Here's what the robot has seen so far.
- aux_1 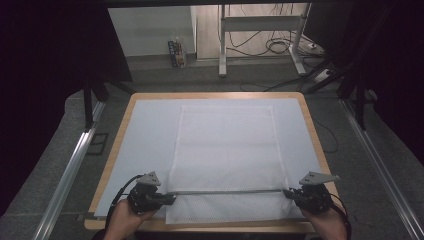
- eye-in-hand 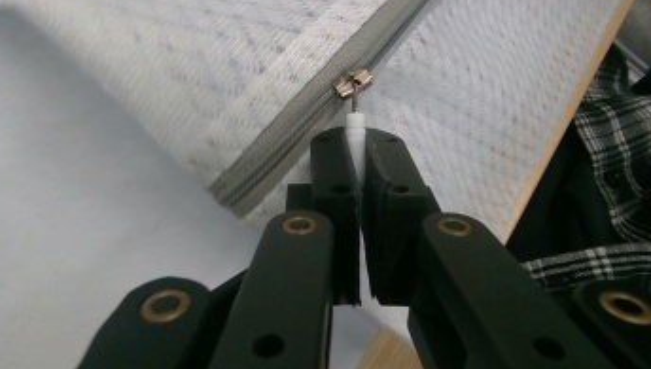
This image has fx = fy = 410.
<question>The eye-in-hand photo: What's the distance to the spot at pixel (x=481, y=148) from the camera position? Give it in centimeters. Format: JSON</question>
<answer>{"estimate_cm": 16}</answer>
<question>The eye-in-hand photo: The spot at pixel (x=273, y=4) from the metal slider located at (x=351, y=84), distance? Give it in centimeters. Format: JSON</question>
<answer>{"estimate_cm": 4}</answer>
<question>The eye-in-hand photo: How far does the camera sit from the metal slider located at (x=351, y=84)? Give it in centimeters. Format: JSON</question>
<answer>{"estimate_cm": 13}</answer>
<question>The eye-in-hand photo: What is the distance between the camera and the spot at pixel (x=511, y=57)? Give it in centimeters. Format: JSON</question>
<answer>{"estimate_cm": 18}</answer>
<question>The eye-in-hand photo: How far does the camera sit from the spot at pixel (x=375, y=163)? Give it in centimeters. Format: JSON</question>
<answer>{"estimate_cm": 9}</answer>
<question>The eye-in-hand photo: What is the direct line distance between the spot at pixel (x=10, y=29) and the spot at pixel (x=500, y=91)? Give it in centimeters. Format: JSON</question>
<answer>{"estimate_cm": 18}</answer>
